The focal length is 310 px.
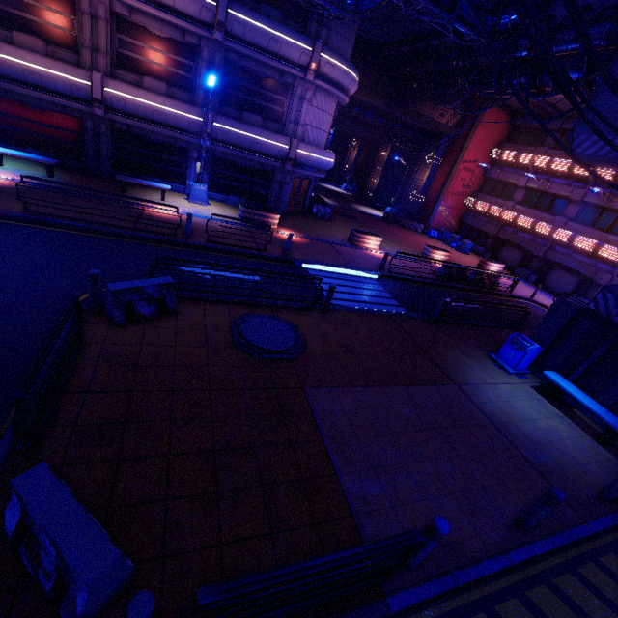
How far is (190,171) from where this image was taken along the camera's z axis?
18.1 m

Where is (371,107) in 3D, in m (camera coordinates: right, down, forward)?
(5.90, -19.06, 29.25)

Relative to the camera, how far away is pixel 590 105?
3057 millimetres

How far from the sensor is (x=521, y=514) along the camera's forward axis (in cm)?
572

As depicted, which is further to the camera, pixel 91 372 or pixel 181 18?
pixel 181 18

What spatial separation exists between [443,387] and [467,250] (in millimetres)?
25022

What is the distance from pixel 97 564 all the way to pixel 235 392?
362 cm

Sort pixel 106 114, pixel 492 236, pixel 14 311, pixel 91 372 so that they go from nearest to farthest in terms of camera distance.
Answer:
pixel 91 372
pixel 14 311
pixel 106 114
pixel 492 236

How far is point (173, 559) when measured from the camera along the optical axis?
386cm

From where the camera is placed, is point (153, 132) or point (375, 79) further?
point (375, 79)

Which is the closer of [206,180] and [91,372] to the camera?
[91,372]

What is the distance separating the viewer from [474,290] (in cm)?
1950

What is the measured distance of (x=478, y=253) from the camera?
1223 inches

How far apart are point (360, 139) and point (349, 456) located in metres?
48.1

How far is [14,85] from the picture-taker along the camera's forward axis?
1375 centimetres

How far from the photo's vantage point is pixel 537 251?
26031 mm

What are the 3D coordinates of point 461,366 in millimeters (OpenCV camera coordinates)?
(5068, 1915, 10297)

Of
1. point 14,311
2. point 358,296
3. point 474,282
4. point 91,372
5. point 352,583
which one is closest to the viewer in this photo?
point 352,583

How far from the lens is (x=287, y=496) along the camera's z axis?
4.93m

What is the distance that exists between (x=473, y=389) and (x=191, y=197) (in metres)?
16.7

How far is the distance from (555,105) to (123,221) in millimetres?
31451

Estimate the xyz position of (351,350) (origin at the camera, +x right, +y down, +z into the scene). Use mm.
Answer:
(1280, 1222, 9203)

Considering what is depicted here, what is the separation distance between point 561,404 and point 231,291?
1152cm
